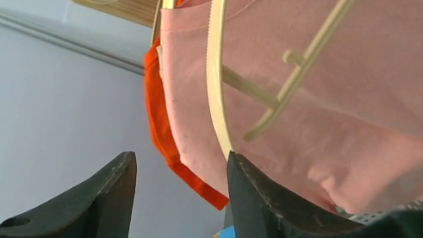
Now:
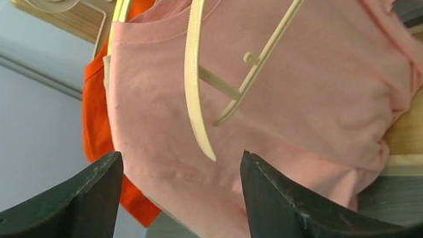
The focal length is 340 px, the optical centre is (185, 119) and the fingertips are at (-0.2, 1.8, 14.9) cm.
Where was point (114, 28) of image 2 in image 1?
[163, 15]
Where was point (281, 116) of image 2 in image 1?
[363, 94]
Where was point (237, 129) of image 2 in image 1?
[309, 112]
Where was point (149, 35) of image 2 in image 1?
[201, 19]
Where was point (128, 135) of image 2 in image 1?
[188, 128]
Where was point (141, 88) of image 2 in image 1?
[198, 77]
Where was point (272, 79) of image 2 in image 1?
[350, 51]
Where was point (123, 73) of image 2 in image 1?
[177, 64]
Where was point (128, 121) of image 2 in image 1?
[186, 113]
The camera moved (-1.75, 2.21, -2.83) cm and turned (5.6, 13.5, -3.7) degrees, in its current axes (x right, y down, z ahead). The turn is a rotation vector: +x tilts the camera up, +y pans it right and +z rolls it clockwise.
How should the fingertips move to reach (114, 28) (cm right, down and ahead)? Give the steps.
Same point in image 1: (163, 15)
Lens distortion: small
Without the rotation = (163, 15) rotated by (-5.6, -13.5, 3.7) degrees = (87, 43)
Parallax in x = 87 - 114 = -27 px
Pixels from centre = 87 - 185 = -98 px
Depth = (focal length · move right - pixels from centre · move ahead) / parallax = (340 · (-1.75) - (-98) · (-2.83)) / (-27) = (-595 - 277.34) / (-27) = -872.34 / (-27) = 32.3 cm
Right of the camera = (x - centre x) · depth / focal length = (114 - 185) · 32.3 / 340 = -6.7 cm
Down from the camera = (y - centre y) · depth / focal length = (28 - 119) · 32.3 / 340 = -8.6 cm
From the fingertips = (right, down, depth) - fingertips = (-6.7, -8.6, 32.3) - (-0.2, 1.8, 14.9) = (-6.5, -10.4, 17.4) cm
Would the fingertips close on that exact spot? no
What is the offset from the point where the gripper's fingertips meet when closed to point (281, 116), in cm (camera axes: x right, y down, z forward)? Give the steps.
Same point in image 1: (363, 94)
Lens distortion: small
Without the rotation = (363, 94) rotated by (-5.6, -13.5, 3.7) degrees = (271, 136)
Parallax in y = 136 - 116 = 20 px
Pixels from centre = 136 - 119 = 17 px
Depth = (focal length · move down - pixels from centre · move ahead) / parallax = (340 · 2.21 - 17 · (-2.83)) / 20 = (751.4 - (-48.11)) / 20 = 799.51 / 20 = 40.0 cm
Right of the camera = (x - centre x) · depth / focal length = (281 - 185) · 40.0 / 340 = 11.3 cm
Down from the camera = (y - centre y) · depth / focal length = (116 - 119) · 40.0 / 340 = -0.4 cm
From the fingertips = (right, down, depth) - fingertips = (11.3, -0.4, 40.0) - (-0.2, 1.8, 14.9) = (11.5, -2.2, 25.1) cm
Would the fingertips close on that exact spot? no
